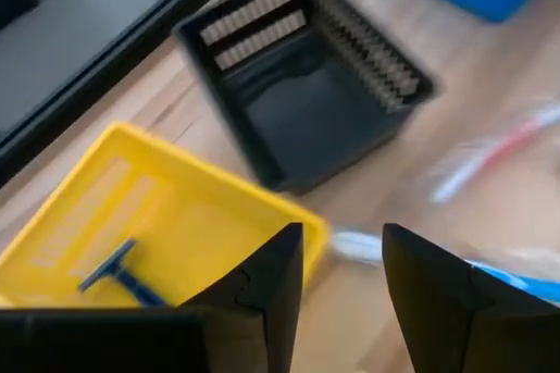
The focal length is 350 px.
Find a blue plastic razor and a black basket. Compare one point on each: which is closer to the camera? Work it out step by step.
Blue plastic razor: pixel (110, 269), depth ≈ 22.0 cm
Black basket: pixel (318, 89), depth ≈ 27.1 cm
Depths: 22.0 < 27.1
Answer: blue plastic razor
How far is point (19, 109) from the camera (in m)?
1.57
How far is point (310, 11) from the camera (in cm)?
27.7
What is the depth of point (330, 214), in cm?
22.9
